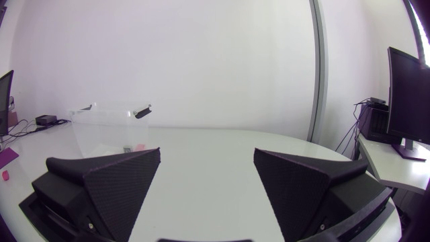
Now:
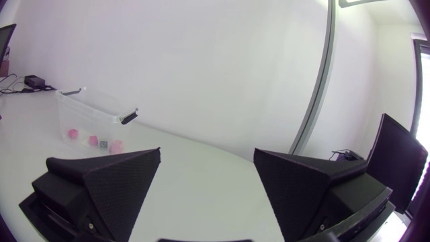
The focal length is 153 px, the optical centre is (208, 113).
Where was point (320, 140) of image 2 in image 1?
[340, 98]
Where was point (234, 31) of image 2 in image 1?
[222, 14]
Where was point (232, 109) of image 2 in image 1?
[244, 87]
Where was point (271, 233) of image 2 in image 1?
hidden
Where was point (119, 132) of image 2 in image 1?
[136, 130]
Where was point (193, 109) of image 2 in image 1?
[207, 98]
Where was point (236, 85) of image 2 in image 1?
[241, 63]
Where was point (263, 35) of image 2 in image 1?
[250, 10]
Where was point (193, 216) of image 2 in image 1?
[231, 194]
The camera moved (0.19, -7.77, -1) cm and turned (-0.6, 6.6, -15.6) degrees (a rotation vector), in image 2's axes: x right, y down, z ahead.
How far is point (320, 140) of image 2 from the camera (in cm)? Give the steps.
Match in image 1: (340, 98)
Lens distortion: too large to triangulate
Depth ≈ 94.6 cm
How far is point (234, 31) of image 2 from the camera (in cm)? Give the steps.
Match in image 1: (222, 14)
Lens distortion: too large to triangulate
Depth ≈ 70.3 cm
